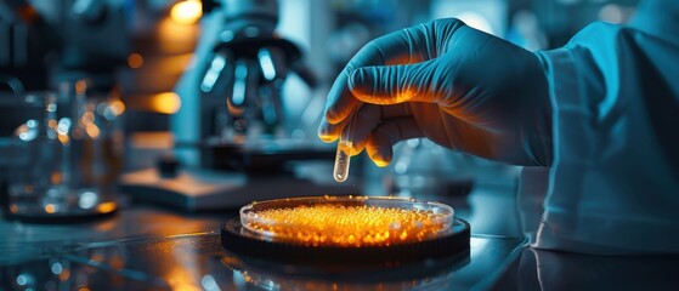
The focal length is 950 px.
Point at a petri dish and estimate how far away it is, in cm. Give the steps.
Location: (346, 221)
Edges: (242, 221), (453, 221)
Span in pixels = 453 − 242 = 211 px
Physical span ≈ 10.2 cm
Depth = focal length × physical span / span in pixels = 950 × 10.2 / 211 = 45.9 cm
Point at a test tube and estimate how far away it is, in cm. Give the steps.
Location: (344, 152)
Edges: (339, 181), (352, 114)
Span in pixels = √((352 − 339)² + (181 − 114)²) = 68 px
Physical span ≈ 3.7 cm
Depth = focal length × physical span / span in pixels = 950 × 3.7 / 68 = 51.7 cm
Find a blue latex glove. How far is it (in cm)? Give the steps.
Location: (445, 96)
Edges: (333, 89), (549, 103)
Span in pixels = √((549 − 333)² + (103 − 89)²) = 216 px
Physical span ≈ 12.2 cm
Depth = focal length × physical span / span in pixels = 950 × 12.2 / 216 = 53.7 cm
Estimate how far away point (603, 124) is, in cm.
50.3
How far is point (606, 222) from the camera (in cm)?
50.0
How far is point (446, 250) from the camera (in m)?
0.448
